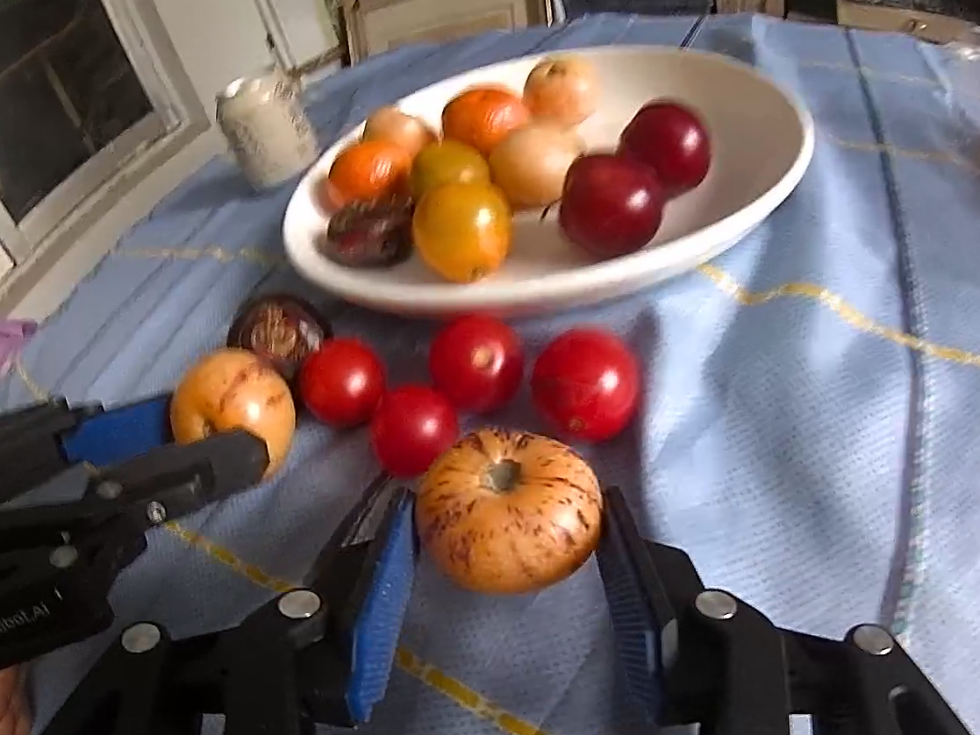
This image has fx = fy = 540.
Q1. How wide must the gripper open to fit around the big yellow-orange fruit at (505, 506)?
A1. roughly 39 mm

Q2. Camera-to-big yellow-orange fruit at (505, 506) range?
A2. roughly 104 mm

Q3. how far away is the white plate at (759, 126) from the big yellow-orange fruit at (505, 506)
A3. roughly 223 mm

